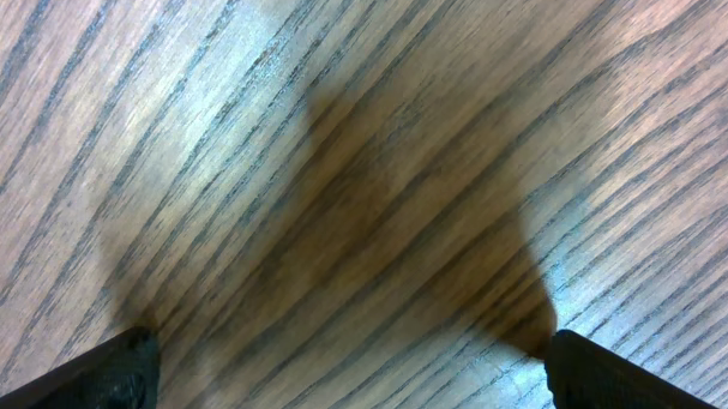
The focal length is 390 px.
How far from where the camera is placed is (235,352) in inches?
3.79

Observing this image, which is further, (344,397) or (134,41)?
(344,397)

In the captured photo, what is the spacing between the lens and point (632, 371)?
70 millimetres

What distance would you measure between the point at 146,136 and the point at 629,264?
113 mm

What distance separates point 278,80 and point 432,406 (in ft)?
0.29

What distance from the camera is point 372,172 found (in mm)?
85

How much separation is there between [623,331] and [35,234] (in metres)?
0.14

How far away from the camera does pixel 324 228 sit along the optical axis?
88mm

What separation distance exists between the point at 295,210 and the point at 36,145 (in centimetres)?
5.8

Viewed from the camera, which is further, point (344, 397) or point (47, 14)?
point (344, 397)

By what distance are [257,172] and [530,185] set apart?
60mm

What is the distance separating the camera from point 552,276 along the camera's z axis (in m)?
0.09

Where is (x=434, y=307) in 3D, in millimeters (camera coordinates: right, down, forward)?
(17, 25, 94)

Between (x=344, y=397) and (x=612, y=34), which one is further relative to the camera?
(x=344, y=397)

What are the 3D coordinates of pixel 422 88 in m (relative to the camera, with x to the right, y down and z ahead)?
(0.012, -0.024, 0.080)

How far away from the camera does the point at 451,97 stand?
0.08 metres

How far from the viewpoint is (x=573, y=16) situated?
7.7 centimetres

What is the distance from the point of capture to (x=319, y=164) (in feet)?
0.28

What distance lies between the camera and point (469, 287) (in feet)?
0.30

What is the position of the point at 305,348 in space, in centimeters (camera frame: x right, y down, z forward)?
(-1.5, 3.6, 9.6)

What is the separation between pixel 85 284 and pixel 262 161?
5.3cm
